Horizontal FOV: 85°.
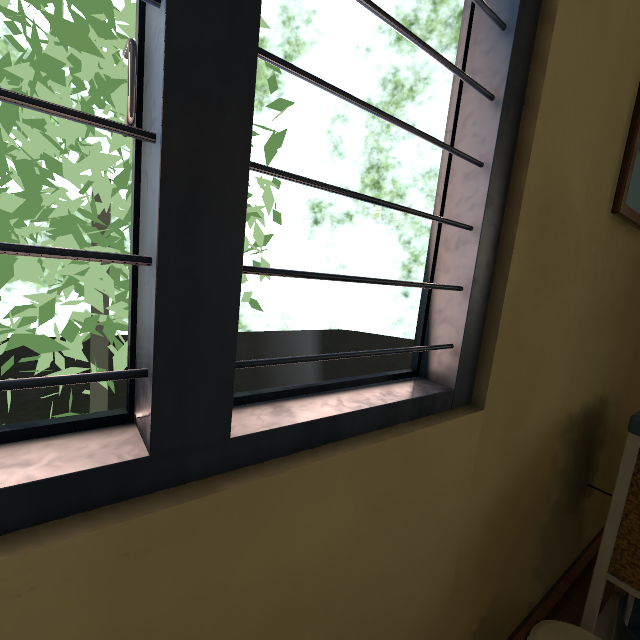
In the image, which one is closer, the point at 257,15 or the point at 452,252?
the point at 257,15

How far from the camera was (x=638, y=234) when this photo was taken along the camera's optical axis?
1.19 metres

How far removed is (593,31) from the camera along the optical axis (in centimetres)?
72.7

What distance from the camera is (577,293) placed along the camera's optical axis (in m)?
0.94

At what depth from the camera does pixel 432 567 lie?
730 mm

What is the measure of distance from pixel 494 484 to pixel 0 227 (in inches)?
81.86

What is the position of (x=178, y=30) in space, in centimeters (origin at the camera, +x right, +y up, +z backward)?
(-12.7, 26.0, -31.4)

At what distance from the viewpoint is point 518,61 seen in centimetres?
63.8

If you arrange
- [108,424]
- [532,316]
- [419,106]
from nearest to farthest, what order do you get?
[108,424]
[532,316]
[419,106]

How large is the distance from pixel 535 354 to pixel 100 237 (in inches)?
72.48

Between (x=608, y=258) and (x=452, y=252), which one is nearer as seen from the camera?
(x=452, y=252)

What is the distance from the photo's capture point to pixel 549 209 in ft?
2.48

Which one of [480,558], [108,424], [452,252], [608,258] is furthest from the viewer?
[608,258]

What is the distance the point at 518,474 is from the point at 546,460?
187mm

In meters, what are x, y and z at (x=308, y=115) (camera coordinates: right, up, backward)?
(-0.220, 3.911, -6.689)

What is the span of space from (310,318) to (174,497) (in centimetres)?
688.8

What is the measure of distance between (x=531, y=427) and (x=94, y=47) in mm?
1793

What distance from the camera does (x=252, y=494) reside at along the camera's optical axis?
42.0 centimetres

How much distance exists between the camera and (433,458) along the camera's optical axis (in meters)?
0.65

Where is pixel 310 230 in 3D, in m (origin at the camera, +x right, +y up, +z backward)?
(-0.190, 1.791, -7.001)

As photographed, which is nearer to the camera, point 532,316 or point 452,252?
point 452,252

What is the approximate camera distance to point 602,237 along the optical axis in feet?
3.22

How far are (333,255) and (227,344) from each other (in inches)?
268.17
